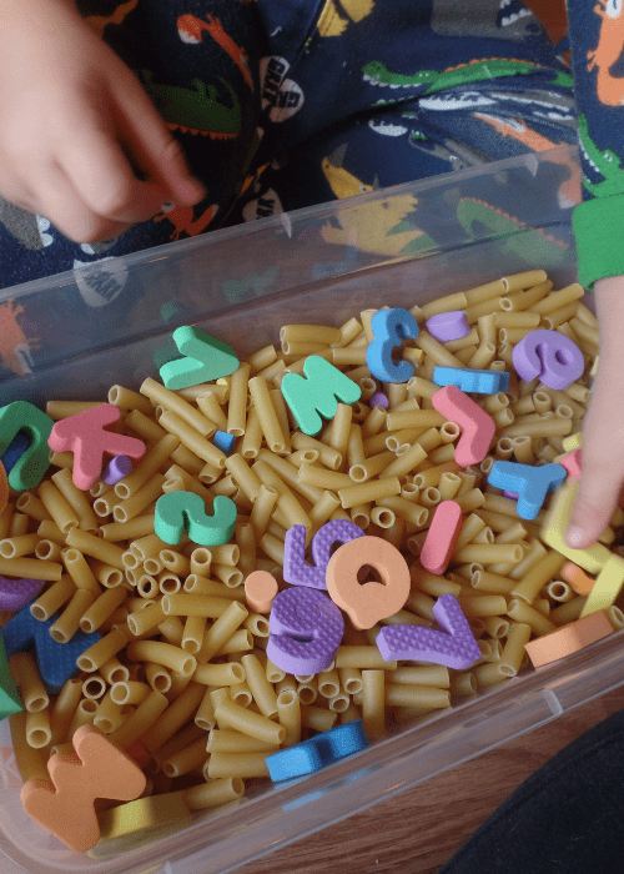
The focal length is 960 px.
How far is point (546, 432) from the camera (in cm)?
46.0
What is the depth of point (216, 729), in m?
0.39
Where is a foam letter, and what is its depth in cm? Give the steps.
Position in the image: (81, 788)
Endpoints: (44, 827), (119, 751)
Apparent size = sqrt((119 - 44)^2 + (827 - 751)^2) = 107 px
Actual size ≈ 3.8 cm
Distance = focal length * actual size / apparent size = 960 * 3.8 / 107 = 34.1 cm
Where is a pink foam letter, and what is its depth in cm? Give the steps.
Position in the image: (91, 442)
Endpoints: (50, 447), (140, 440)
Apparent size = sqrt((140 - 50)^2 + (447 - 440)^2) = 90 px
Actual size ≈ 3.9 cm
Distance = focal length * actual size / apparent size = 960 * 3.9 / 90 = 41.6 cm
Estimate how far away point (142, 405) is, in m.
0.46
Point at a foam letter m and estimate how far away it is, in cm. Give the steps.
Position in the image: (317, 392)
Endpoints: (292, 412), (343, 373)
Apparent size = sqrt((343 - 292)^2 + (412 - 373)^2) = 64 px
Actual size ≈ 3.0 cm
Distance = focal length * actual size / apparent size = 960 * 3.0 / 64 = 45.0 cm
